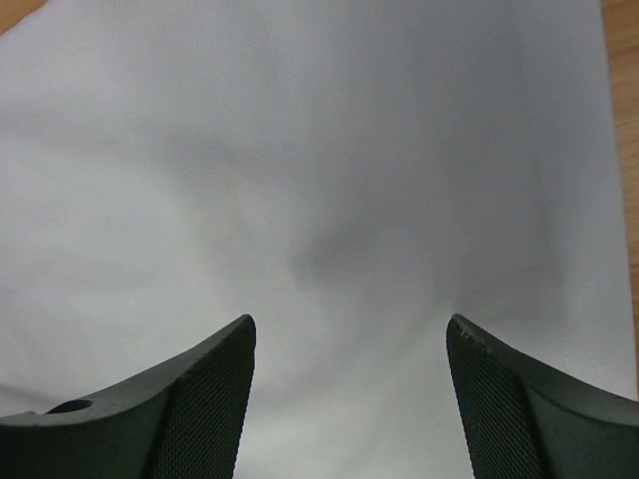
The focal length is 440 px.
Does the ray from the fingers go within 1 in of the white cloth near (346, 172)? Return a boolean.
False

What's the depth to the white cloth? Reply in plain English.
The distance between the camera and the white cloth comes out to 5.7 in.

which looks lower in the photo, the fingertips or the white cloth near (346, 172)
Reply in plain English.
In the photo, the fingertips appear lower than the white cloth near (346, 172).

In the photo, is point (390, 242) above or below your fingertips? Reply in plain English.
Point (390, 242) appears above the fingertips in the photo.

